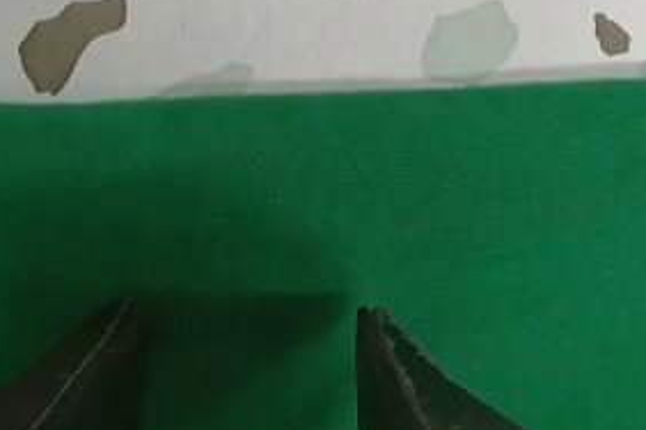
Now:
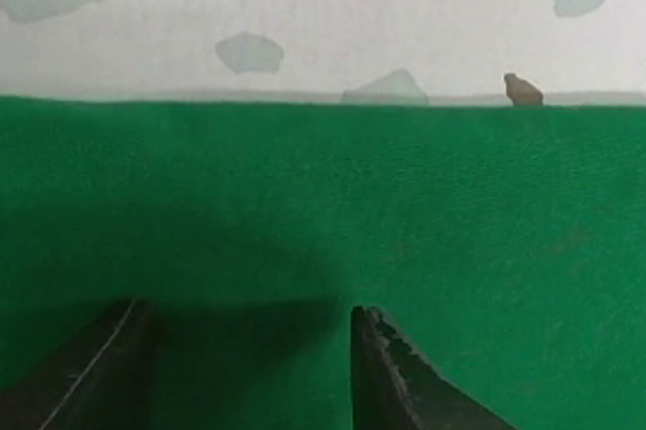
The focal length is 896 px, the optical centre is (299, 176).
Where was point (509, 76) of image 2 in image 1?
[599, 16]
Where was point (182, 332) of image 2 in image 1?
moved
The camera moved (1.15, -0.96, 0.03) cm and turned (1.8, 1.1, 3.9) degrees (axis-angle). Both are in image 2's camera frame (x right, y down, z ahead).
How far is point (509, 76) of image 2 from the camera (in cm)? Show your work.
Same point in image 1: (599, 16)
Lens distortion: small
With the camera's turn undone = (599, 16) rotated by (-1.8, -1.1, -3.9) degrees = (568, 27)
Shift in x = 568 - 509 = 59 px
Pixels from centre = 568 - 299 = 269 px
Depth = (focal length * move right - pixels from centre * move ahead) / shift = (896 * 1.15 - 269 * 0.03) / 59 = (1030.4 - 8.07) / 59 = 1022.33 / 59 = 17.3 cm
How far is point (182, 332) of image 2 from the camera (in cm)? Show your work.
Same point in image 1: it moved, so can't triangulate
Estimated depth: about 15.1 cm
